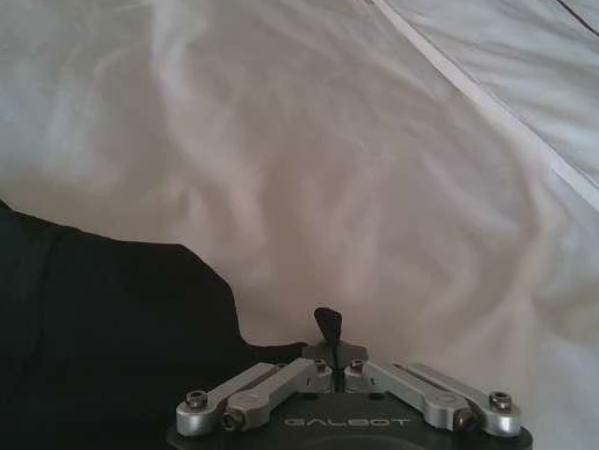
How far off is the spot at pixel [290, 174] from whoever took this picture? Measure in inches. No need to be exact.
12 in
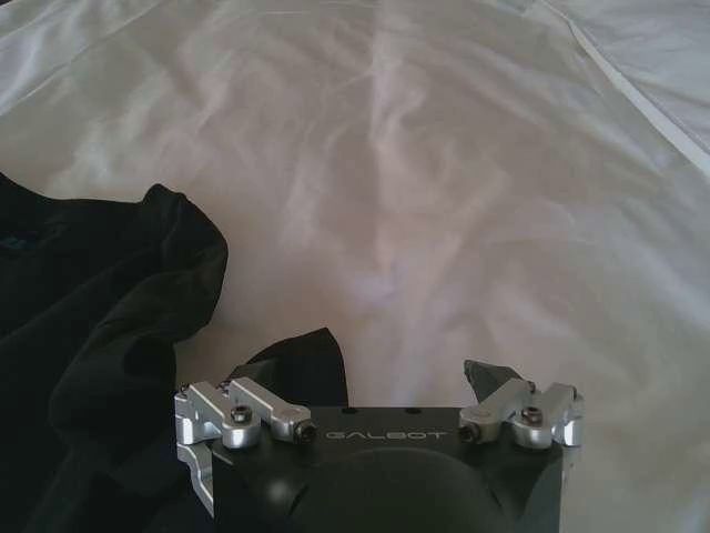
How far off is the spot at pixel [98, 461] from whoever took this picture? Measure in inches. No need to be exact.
7 in
